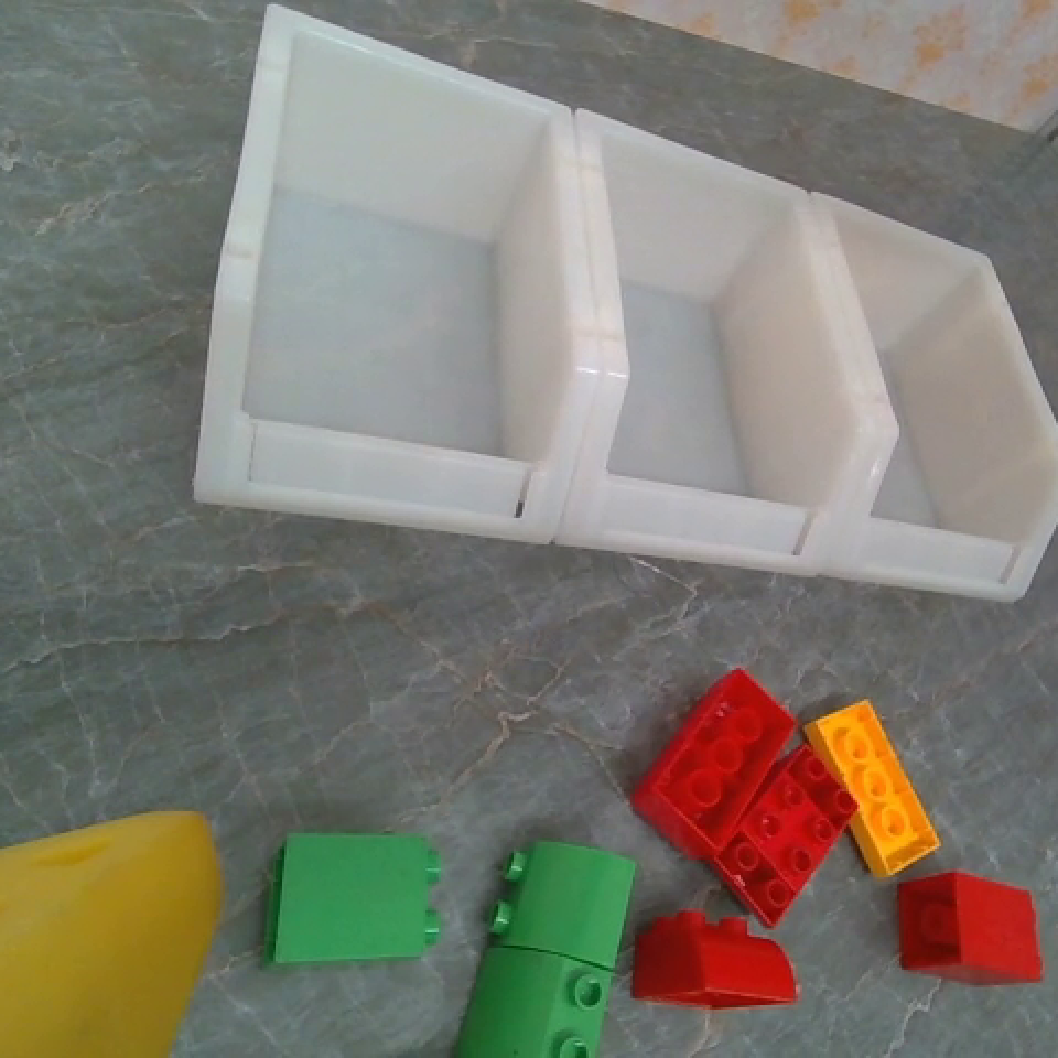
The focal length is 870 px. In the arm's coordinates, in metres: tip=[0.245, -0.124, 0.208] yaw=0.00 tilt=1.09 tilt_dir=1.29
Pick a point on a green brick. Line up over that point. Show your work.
Green brick: at (538, 1003)
Where the gripper would land: (318, 991)
Gap right in the picture ~ 0.057 m
Gap up in the picture ~ -0.003 m
Picture right, in the arm's axes = (cos(yaw), sin(yaw)) = (cos(0.00), sin(0.00)) = (1.000, 0.000)
Picture up, in the arm's axes = (-sin(yaw), cos(yaw)) = (0.000, 1.000)
Move = gap right * picture right + gap up * picture up = 0.057 * (1.000, 0.000) + (-0.003) * (0.000, 1.000) = (0.057, -0.003) m
Target = tip + move = (0.245, -0.124) + (0.057, -0.003) = (0.302, -0.127) m
Length of the move = sqrt(0.057**2 + (-0.003)**2) = 0.057 m
Lined up before moving (within 0.02 m)? 0.057 >= 0.02, so no
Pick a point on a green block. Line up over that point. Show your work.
Green block: at (349, 891)
Where the gripper would land: (318, 991)
Gap right in the picture ~ -0.001 m
Gap up in the picture ~ 0.022 m
Picture right, in the arm's axes = (cos(yaw), sin(yaw)) = (cos(0.00), sin(0.00)) = (1.000, 0.000)
Picture up, in the arm's axes = (-sin(yaw), cos(yaw)) = (0.000, 1.000)
Move = gap right * picture right + gap up * picture up = -0.001 * (1.000, 0.000) + 0.022 * (0.000, 1.000) = (-0.001, 0.022) m
Target = tip + move = (0.245, -0.124) + (-0.001, 0.022) = (0.244, -0.102) m
Length of the move = sqrt((-0.001)**2 + 0.022**2) = 0.022 m
Lined up before moving (within 0.02 m)? 0.022 >= 0.02, so no
